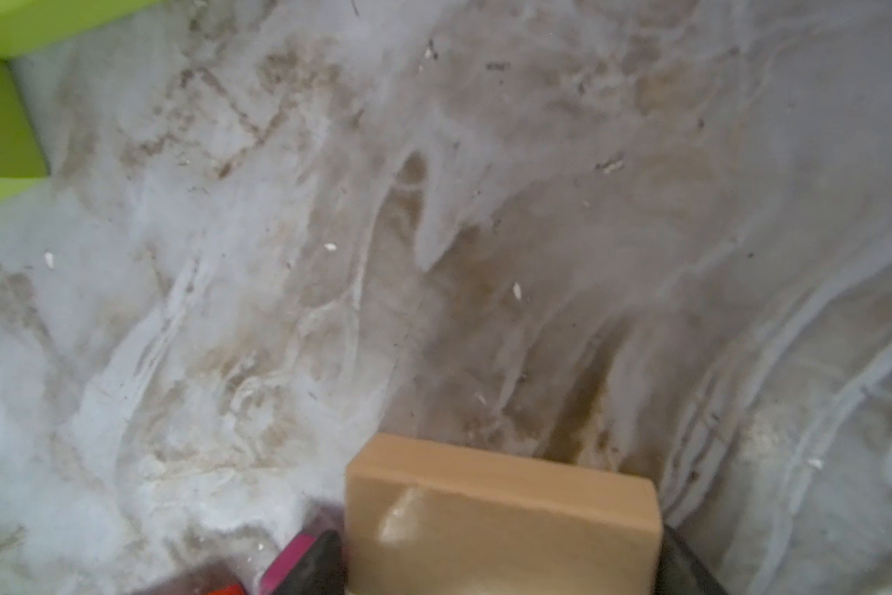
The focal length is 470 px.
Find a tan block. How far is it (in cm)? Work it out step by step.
Position in the image: (499, 546)
Opposite edges: (345, 523), (654, 576)
Size in the image = sqrt((654 - 345)^2 + (576 - 523)^2) = 314 px
Physical size ≈ 5.7 cm
Distance = focal length * physical size / size in the image = 470 * 5.7 / 314 = 8.5 cm
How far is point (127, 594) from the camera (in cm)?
13.1
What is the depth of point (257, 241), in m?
0.102
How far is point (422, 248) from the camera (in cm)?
9.5
